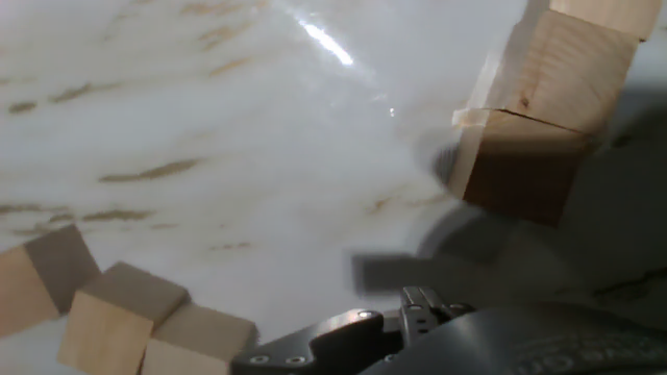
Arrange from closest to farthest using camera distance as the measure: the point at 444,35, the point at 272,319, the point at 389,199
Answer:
the point at 444,35 < the point at 389,199 < the point at 272,319

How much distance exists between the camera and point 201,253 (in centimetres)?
31.1

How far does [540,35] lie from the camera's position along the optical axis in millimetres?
222

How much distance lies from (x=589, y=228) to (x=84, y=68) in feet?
1.063

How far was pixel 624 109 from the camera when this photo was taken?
0.271 m

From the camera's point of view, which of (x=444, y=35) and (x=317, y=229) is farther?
(x=317, y=229)

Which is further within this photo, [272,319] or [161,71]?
[272,319]

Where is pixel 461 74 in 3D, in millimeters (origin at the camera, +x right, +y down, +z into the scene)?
(71, -67, 275)

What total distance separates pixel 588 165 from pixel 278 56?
0.636ft

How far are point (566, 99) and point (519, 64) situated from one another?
28 millimetres

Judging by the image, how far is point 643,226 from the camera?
282 mm

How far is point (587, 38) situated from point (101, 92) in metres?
0.275

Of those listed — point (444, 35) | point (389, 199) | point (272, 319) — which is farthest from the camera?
point (272, 319)

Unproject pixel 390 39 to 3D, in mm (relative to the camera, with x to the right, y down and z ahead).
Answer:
(29, -88, 275)

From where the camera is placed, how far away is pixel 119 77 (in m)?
0.293

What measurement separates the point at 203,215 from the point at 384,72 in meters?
0.146

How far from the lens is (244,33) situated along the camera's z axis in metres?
0.281

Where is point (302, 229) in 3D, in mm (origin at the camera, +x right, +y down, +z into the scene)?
(-24, 26, 301)

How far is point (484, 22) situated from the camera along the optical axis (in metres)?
0.269

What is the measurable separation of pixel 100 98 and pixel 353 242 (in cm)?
18.3

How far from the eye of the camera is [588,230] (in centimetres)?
28.5

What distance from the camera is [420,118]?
0.924 feet
